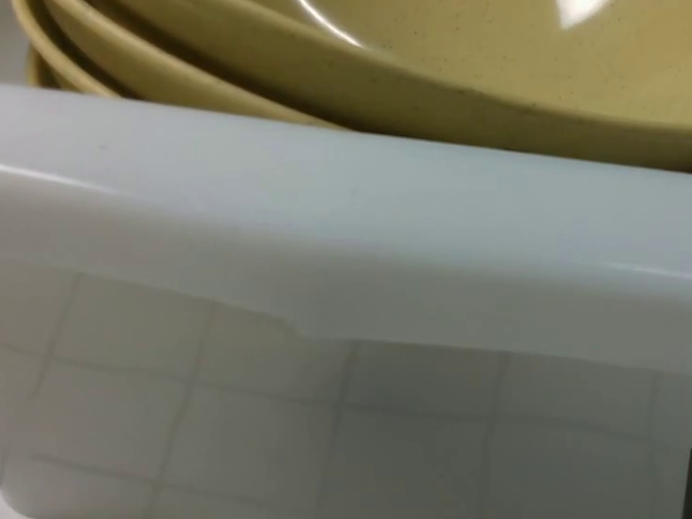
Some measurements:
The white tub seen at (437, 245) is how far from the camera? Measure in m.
0.11 m
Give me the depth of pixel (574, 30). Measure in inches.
12 in
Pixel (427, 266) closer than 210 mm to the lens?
yes
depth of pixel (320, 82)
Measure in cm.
15 cm
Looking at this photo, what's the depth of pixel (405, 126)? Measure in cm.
15 cm
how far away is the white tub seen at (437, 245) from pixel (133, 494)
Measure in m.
0.13 m
